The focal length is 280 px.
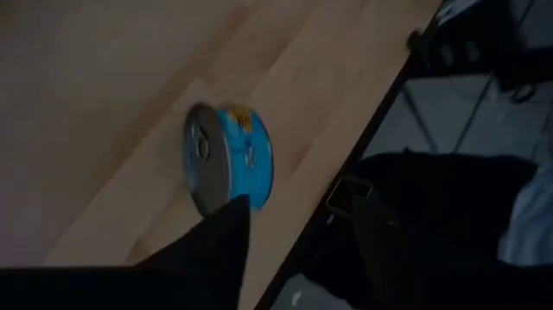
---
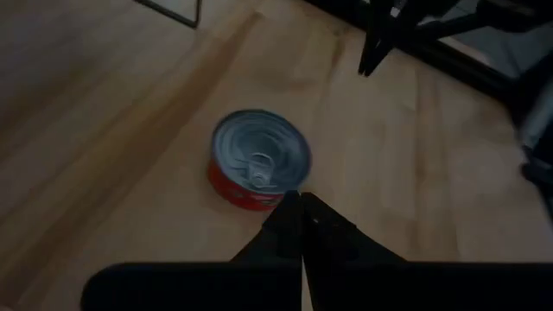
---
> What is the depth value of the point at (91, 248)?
Its depth is about 0.181 m.
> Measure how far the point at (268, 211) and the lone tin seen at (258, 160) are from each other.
Best guess: 0.045 m.
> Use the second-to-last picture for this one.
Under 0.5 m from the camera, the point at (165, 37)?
yes
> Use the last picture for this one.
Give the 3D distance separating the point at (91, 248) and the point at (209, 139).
It's about 0.125 m.
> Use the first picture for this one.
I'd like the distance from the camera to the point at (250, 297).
Approximately 0.291 m.
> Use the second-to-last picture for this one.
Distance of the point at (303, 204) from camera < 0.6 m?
yes
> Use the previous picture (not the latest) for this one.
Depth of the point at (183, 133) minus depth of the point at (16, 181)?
Close to 0.053 m.
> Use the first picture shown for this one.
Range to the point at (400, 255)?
About 0.071 m from the camera.
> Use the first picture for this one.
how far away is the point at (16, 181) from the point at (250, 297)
It comes to 0.222 m.
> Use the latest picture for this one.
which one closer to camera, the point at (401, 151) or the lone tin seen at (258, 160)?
I'd say the lone tin seen at (258, 160).
